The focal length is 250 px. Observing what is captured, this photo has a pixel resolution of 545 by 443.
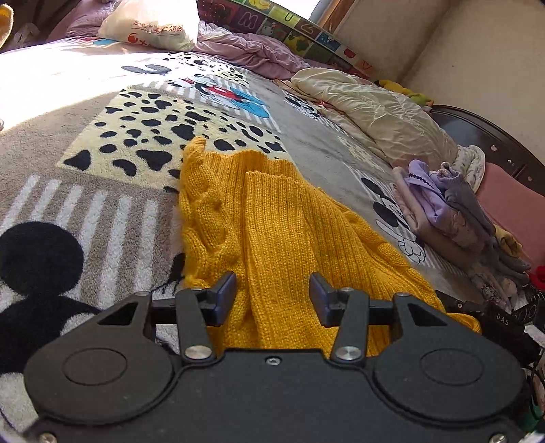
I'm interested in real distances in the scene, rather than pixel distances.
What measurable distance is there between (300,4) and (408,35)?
85.5cm

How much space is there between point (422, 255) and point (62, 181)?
0.536m

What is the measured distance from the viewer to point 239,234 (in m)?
0.186

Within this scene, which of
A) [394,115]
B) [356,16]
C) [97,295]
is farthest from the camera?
[356,16]

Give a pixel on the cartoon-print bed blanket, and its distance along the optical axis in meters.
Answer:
(102, 170), 0.193 meters

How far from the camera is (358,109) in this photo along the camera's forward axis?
34.29 inches

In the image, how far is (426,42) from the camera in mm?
1370

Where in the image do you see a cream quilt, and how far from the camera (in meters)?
[374,112], 0.843 meters

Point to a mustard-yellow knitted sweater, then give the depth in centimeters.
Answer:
[286,232], 19.4 centimeters

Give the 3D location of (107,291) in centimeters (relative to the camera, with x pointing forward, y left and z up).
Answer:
(12.8, 10.3, -4.4)

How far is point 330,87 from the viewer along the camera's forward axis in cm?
92.9

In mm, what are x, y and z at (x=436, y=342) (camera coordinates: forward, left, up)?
(56, -47, -36)

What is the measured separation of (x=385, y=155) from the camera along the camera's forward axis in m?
0.831

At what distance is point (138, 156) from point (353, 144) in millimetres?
681

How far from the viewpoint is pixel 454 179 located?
41.1 centimetres

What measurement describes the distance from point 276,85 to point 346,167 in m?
0.658

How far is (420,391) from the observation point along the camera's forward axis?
41mm

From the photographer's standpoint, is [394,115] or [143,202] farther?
[394,115]

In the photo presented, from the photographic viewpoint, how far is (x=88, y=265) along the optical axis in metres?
0.131

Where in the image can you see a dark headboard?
(493, 136)

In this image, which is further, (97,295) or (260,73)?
(260,73)
